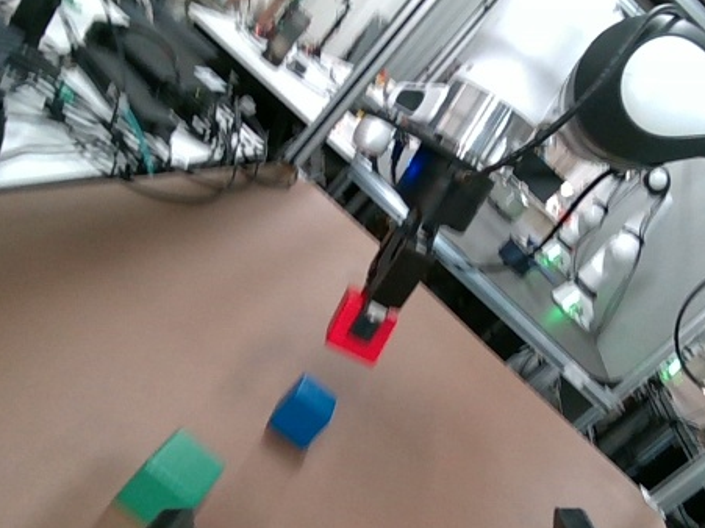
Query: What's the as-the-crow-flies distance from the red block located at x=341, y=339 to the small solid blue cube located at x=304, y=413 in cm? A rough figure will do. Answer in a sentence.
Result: I get 9 cm.
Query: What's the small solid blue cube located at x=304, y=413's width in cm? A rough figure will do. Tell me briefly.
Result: 7 cm
